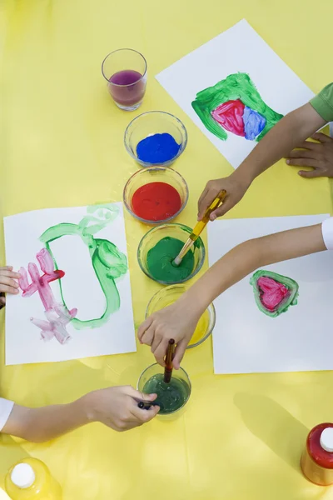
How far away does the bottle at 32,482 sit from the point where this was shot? 115.7 centimeters.
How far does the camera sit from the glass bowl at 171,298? 136.4 centimeters.
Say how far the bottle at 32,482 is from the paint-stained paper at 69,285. 34.9 centimeters.
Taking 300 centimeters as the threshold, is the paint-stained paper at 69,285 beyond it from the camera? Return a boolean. False
